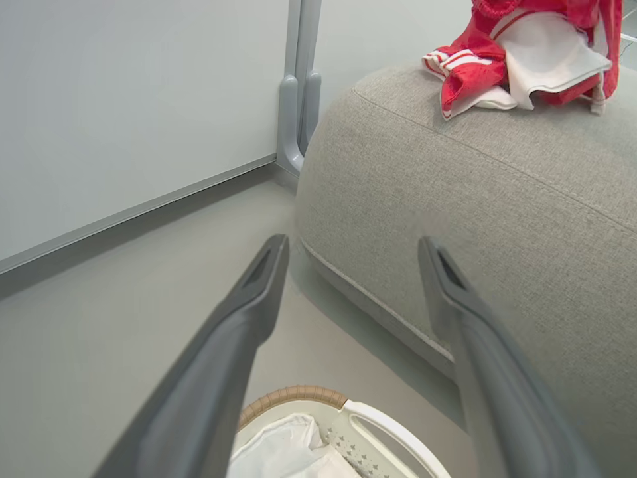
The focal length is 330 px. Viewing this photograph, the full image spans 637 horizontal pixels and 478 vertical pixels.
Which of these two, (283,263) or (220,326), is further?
(283,263)

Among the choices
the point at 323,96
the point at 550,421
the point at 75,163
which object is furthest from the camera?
the point at 323,96

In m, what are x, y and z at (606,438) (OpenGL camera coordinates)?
(0.266, -0.186, -0.269)

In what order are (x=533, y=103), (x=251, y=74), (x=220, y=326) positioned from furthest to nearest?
(x=251, y=74), (x=533, y=103), (x=220, y=326)

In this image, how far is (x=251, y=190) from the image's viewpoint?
710 millimetres

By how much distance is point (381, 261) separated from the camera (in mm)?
365

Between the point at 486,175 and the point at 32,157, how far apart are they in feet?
1.62

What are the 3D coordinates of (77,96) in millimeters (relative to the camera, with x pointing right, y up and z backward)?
(-280, 166, -380)

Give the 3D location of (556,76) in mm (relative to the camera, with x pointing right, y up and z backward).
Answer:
(228, 157, -281)

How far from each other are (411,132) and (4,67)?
1.341ft

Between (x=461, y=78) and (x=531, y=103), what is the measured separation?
0.07 metres

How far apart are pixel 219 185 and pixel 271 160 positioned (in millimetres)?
123

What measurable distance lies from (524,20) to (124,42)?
0.44 meters

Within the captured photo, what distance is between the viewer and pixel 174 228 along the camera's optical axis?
597mm

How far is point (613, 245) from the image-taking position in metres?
0.23

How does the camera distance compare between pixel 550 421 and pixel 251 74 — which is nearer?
pixel 550 421

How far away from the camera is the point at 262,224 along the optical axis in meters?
0.64

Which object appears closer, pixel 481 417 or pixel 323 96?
pixel 481 417

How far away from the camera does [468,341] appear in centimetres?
7.1

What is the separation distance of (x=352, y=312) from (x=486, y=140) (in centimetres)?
33.0

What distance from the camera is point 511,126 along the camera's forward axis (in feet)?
0.94

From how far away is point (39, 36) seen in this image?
12.72 inches

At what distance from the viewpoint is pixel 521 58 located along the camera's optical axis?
0.965ft
